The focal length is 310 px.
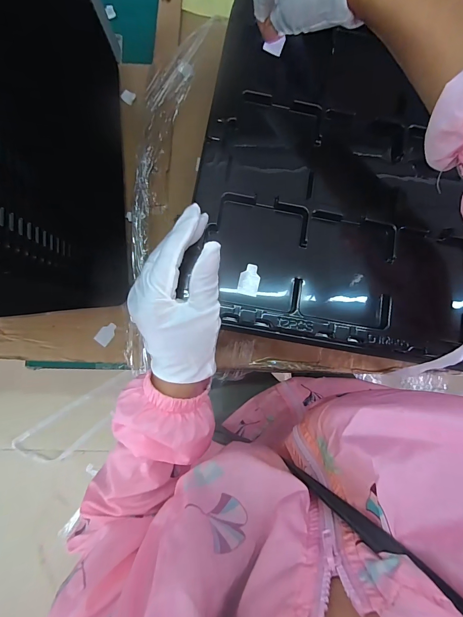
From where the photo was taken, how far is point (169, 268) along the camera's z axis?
22.7 centimetres

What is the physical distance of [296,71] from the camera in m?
0.329

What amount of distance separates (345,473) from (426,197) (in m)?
0.285

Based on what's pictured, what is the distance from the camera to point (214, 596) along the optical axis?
181 millimetres

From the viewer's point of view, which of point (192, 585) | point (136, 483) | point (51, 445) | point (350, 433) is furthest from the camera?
point (51, 445)

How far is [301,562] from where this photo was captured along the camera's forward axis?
183mm

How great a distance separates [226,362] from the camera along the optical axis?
382 millimetres

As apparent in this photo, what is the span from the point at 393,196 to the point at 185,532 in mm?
373

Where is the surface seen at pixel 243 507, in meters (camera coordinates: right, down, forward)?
(0.010, 0.150, 0.242)

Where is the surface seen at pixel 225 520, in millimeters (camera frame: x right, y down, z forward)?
(-4, 152, 231)

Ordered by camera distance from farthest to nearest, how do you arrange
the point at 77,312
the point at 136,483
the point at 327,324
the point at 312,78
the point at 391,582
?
the point at 77,312 > the point at 312,78 > the point at 136,483 > the point at 327,324 > the point at 391,582

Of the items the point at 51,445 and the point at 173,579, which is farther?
the point at 51,445

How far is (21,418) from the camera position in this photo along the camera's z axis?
4.344 feet

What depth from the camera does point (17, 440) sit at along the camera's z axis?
1084 millimetres

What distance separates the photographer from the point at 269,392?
50.4 centimetres

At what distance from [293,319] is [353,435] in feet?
0.323

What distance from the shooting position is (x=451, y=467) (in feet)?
0.584

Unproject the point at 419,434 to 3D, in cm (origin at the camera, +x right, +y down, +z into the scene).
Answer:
(12.1, 8.0, 19.7)

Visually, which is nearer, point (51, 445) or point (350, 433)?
point (350, 433)

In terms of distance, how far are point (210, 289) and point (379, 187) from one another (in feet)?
0.832

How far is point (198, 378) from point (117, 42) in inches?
18.78

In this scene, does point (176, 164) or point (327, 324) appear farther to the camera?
point (176, 164)

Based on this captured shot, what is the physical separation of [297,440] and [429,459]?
140 millimetres
